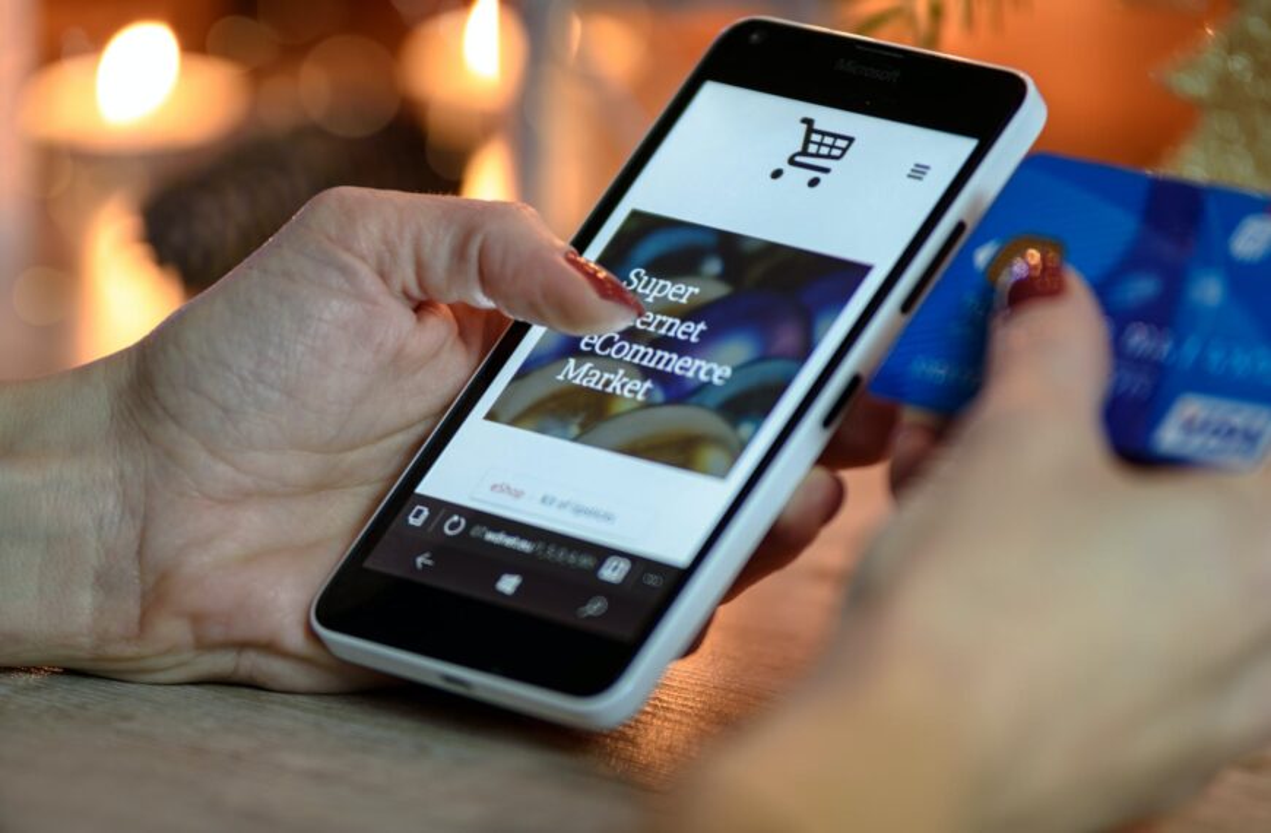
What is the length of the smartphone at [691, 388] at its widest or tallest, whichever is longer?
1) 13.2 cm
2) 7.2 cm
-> 1
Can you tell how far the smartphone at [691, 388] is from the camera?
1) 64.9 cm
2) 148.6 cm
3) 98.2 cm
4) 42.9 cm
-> 4
